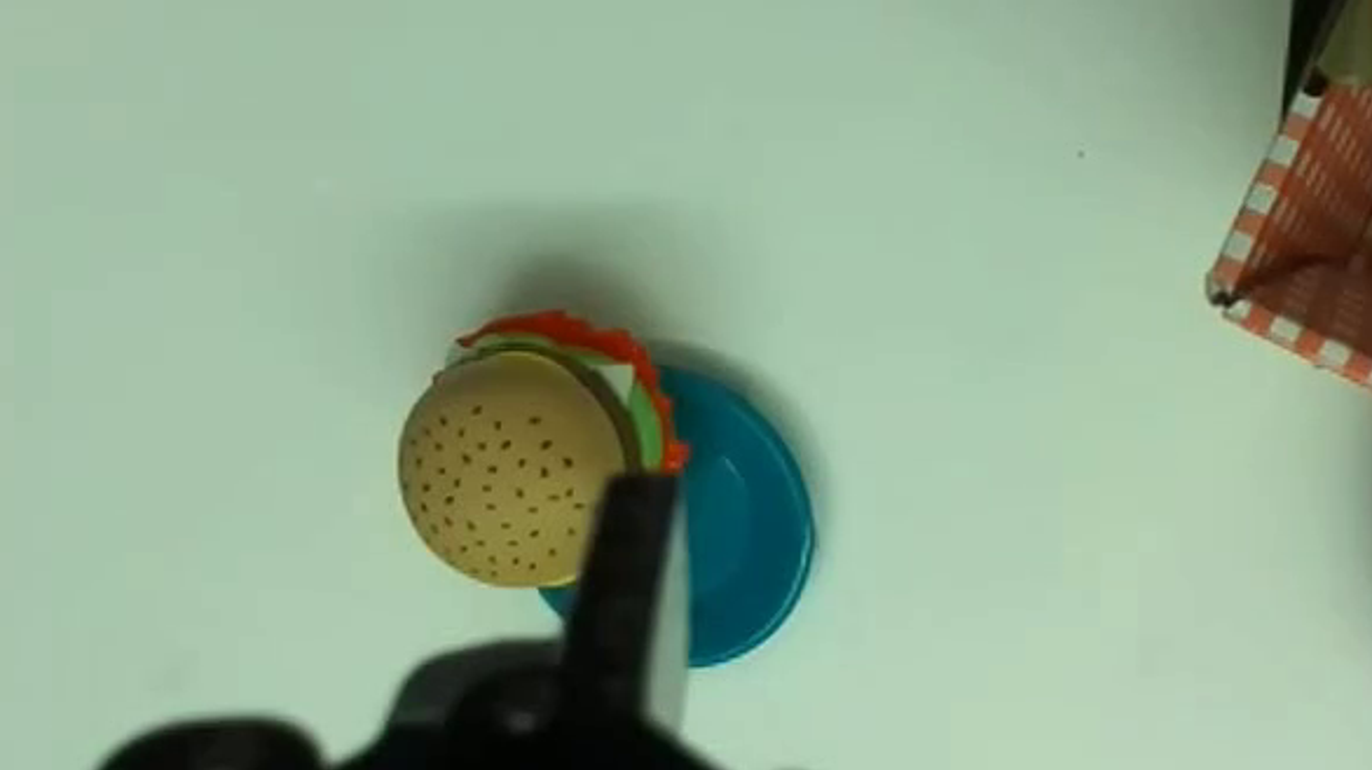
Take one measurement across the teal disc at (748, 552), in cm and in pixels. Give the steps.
Real span: about 8.5 cm
Edge pixels: (732, 380), (758, 646)
Apparent span = sqrt((758 - 732)^2 + (646 - 380)^2) = 267 px
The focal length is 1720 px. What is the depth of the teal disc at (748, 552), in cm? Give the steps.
Depth = focal length * real span / apparent span = 1720 * 8.5 / 267 = 54.8 cm
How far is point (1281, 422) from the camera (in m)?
0.484
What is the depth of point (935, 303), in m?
0.500
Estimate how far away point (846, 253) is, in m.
0.503
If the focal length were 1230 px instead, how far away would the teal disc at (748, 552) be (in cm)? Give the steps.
Depth = focal length * real span / apparent span = 1230 * 8.5 / 267 = 39.2 cm
